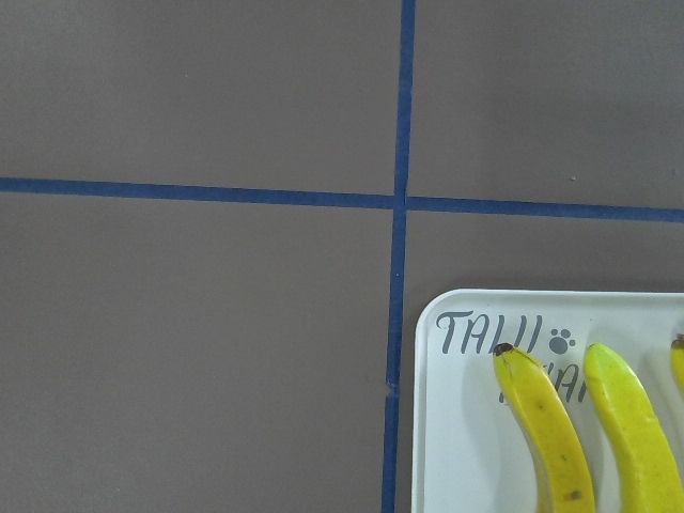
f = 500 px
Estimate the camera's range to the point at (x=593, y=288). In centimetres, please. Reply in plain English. I'd estimate 36.7cm.
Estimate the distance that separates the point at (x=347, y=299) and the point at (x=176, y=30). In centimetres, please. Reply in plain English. Best guess: 22.4cm.
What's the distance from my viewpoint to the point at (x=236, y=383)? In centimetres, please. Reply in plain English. The depth is 35.4cm.
